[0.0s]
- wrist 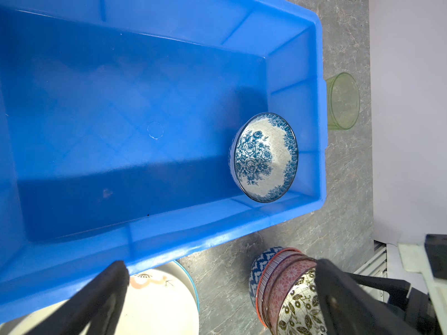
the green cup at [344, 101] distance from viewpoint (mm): 300
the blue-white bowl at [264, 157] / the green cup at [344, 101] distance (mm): 145
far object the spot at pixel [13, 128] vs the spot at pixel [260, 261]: spot at pixel [260, 261]
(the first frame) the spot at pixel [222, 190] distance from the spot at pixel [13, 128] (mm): 247
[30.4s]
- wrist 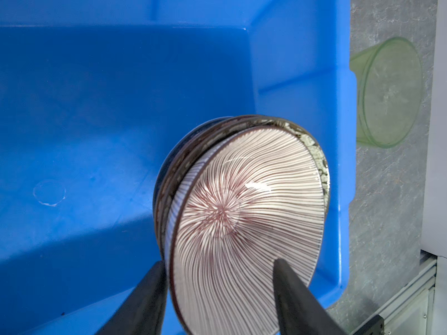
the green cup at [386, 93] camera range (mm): 157
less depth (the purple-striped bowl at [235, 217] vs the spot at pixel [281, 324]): spot at pixel [281, 324]
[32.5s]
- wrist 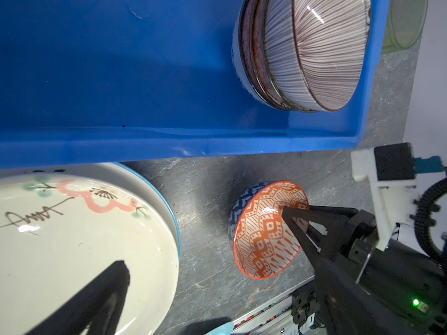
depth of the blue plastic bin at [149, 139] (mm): 106
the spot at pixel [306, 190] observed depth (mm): 333
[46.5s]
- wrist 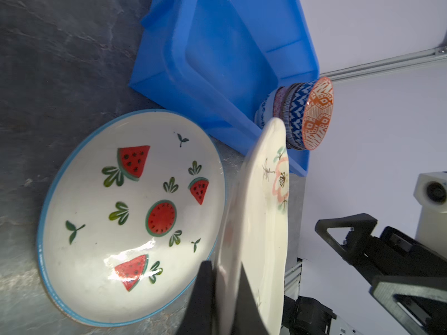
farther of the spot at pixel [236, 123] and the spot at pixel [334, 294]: spot at pixel [334, 294]
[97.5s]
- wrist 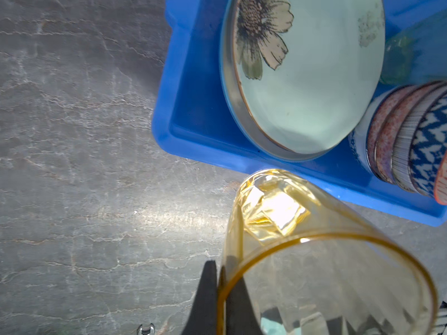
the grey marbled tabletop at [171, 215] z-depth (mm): 246
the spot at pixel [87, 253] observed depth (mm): 227
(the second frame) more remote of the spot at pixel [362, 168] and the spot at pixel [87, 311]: spot at pixel [362, 168]
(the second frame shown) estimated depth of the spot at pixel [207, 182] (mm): 123
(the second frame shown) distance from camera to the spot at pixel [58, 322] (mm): 160
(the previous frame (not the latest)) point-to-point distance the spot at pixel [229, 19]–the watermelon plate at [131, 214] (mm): 321
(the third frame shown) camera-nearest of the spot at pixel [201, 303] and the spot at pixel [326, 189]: spot at pixel [201, 303]
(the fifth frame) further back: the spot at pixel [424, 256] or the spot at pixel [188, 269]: spot at pixel [424, 256]
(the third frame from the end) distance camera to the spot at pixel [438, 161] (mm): 160
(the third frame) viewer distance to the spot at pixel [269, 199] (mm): 261
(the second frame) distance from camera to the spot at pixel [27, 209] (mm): 142
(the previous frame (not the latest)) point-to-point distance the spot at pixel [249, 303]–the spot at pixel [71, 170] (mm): 147
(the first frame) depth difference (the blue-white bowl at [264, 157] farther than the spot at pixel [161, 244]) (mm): 139
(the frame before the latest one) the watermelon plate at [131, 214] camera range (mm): 185
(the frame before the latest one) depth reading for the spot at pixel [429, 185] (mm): 202
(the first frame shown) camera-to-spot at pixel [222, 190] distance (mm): 297
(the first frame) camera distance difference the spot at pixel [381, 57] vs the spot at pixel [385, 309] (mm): 436
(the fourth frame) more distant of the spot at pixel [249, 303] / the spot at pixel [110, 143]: spot at pixel [110, 143]
